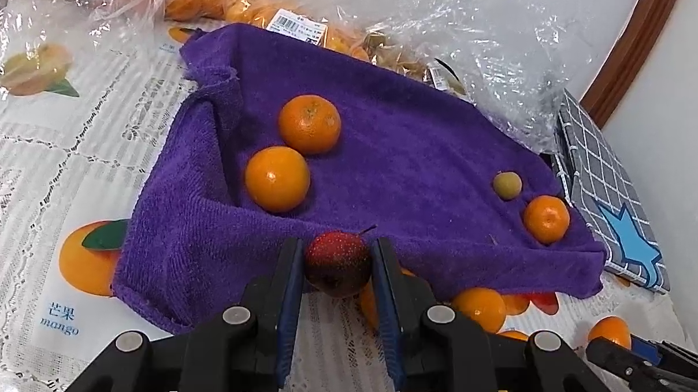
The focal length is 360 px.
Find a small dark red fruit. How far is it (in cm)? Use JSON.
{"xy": [337, 262], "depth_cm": 11.2}
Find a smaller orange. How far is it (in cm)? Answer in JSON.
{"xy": [546, 218], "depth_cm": 25.9}
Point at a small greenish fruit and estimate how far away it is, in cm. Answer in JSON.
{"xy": [506, 185], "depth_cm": 29.6}
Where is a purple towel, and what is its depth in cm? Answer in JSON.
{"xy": [400, 160], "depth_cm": 28.1}
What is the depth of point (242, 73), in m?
0.266
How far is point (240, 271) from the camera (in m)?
0.134
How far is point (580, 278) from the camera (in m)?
0.236
